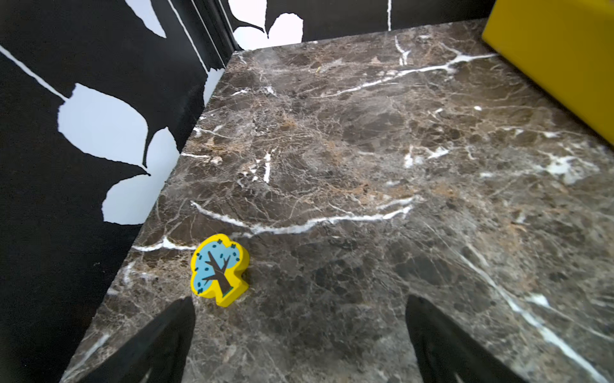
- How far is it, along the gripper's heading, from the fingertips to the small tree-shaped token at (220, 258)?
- 3.0 in.
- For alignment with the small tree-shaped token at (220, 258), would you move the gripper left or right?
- Left.
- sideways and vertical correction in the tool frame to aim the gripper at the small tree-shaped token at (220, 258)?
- 2.7 in to the left and 1.8 in down.
